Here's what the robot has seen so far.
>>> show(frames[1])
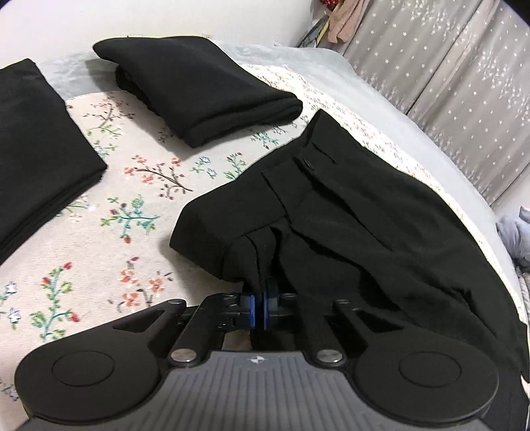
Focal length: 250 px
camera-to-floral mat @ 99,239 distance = 141 mm
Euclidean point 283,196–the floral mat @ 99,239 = 148 mm
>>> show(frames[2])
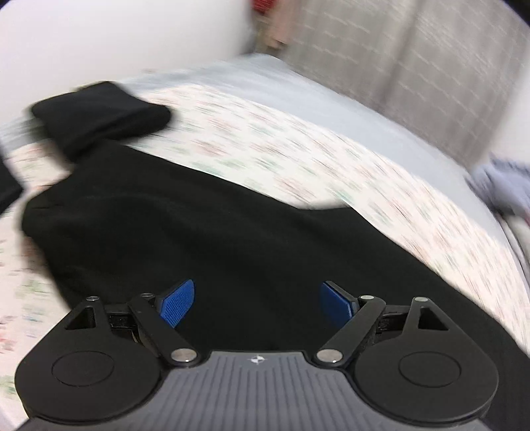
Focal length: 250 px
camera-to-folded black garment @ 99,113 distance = 296 mm
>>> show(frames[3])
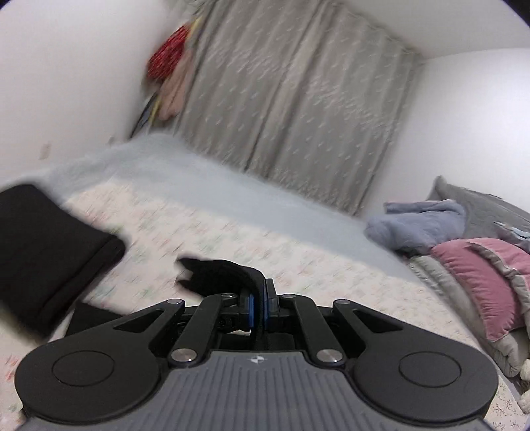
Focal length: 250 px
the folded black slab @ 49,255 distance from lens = 194 mm
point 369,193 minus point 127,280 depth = 2154 mm
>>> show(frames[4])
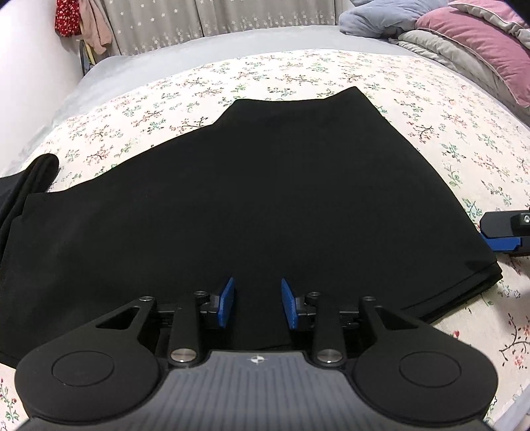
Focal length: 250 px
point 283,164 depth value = 216 mm
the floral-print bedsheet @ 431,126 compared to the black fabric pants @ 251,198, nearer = The black fabric pants
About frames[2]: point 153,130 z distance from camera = 380 mm
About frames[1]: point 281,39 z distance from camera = 1628 mm
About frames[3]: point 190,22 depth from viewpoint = 1687 mm
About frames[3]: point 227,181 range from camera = 1015 mm
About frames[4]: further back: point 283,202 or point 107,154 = Point 107,154
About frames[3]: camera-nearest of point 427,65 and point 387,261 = Point 387,261
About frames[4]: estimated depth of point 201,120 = 311 mm
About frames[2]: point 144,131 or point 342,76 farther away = Point 342,76
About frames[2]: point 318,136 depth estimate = 519 mm
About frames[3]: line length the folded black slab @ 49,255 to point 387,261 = 1061 mm
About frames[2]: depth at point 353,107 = 930 mm
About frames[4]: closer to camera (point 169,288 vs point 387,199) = Point 169,288
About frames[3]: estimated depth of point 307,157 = 2308 mm
